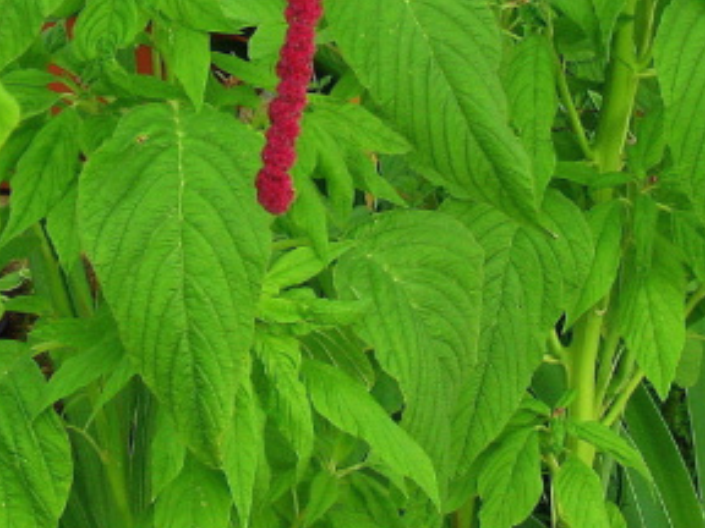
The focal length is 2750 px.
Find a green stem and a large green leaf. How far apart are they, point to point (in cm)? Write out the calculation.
Green stem: pixel (605, 165), depth ≈ 172.8 cm
Large green leaf: pixel (179, 257), depth ≈ 134.4 cm
Difference in the image plane ≈ 25.7 cm
Depth difference = 172.8 - 134.4 = 38.4 cm
Total distance = sqrt(difference in the image plane^2 + depth difference^2) = sqrt(25.7^2 + 38.4^2) = 46.2 cm
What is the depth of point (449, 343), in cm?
147.7
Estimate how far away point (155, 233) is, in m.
1.350
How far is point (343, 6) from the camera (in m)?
1.384
